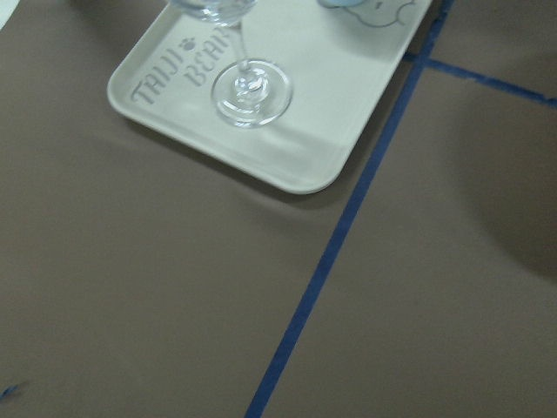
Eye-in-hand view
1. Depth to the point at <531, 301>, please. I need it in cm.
It's 27.4 cm away.
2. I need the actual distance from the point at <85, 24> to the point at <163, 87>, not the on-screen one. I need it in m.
Roughly 0.124 m.
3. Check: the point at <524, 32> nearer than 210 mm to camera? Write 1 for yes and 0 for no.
0
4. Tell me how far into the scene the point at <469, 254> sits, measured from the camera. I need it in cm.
I'd say 28.8 cm.
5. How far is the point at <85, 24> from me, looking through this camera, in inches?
Around 16.1 in.
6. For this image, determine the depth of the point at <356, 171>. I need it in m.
Estimated at 0.323 m.
